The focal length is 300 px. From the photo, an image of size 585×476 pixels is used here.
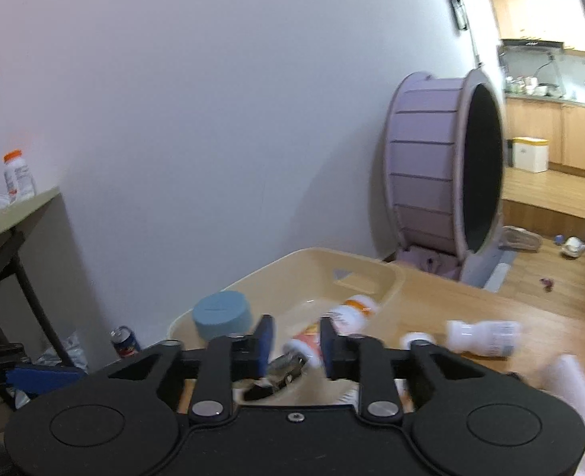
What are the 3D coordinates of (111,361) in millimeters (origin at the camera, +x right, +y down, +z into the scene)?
(-504, 335, 664)

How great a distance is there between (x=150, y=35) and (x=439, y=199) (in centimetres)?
95.6

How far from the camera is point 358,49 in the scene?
38.02 inches

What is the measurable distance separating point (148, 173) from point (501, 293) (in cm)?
135.8

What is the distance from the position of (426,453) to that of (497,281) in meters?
1.418

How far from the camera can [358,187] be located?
3.688 ft

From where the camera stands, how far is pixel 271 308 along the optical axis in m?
0.328

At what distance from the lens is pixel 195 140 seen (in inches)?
27.90

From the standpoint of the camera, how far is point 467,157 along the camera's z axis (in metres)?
1.379

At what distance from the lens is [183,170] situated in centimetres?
71.1

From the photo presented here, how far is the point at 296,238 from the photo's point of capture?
3.244ft

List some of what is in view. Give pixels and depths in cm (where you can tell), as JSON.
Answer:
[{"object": "can", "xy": [126, 340], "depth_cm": 58.7}, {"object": "white bottle", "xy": [484, 338], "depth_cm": 21.6}, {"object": "orange-labelled bottle", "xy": [352, 310], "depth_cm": 26.5}, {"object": "bin", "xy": [368, 262], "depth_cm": 29.9}, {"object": "table", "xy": [448, 302], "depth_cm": 31.5}, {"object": "side desk", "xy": [12, 218]}]

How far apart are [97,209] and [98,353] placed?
385 millimetres

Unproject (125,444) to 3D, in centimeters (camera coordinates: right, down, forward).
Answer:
(-3.0, 3.7, 3.8)

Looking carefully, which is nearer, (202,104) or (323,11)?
(202,104)

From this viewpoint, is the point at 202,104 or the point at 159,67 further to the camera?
the point at 202,104

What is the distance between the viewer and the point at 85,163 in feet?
1.802

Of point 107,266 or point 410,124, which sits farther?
point 410,124
